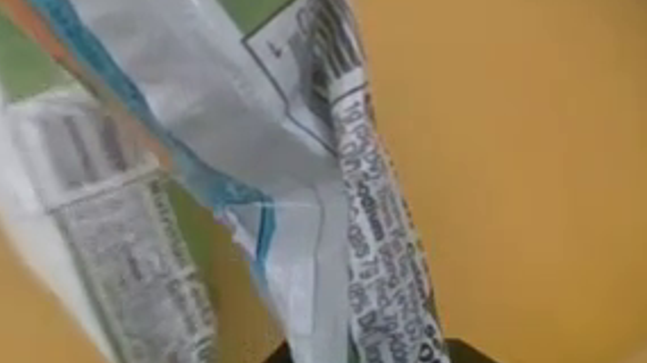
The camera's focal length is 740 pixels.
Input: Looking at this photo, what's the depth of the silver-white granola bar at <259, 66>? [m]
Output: 0.078 m
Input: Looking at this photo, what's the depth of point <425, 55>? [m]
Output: 0.156 m
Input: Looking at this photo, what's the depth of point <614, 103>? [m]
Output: 0.157 m
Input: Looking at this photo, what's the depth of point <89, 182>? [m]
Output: 0.129 m
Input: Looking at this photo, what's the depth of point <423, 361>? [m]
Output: 0.083 m
